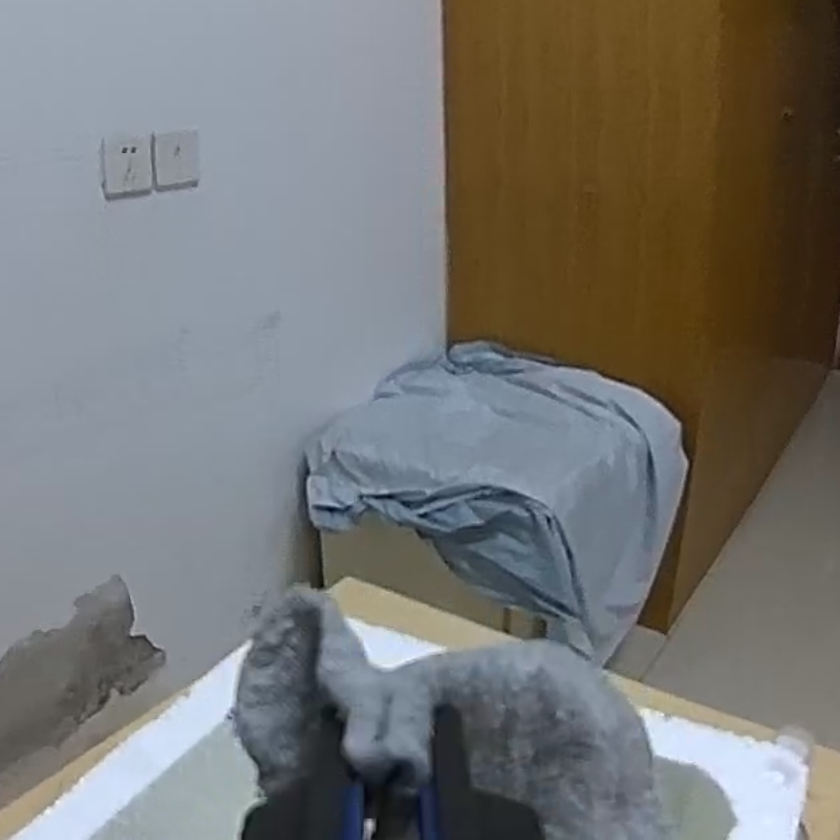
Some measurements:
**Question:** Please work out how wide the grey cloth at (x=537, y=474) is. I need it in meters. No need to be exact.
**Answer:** Around 0.6 metres across.

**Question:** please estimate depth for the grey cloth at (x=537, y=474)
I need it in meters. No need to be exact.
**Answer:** Around 1.3 metres.

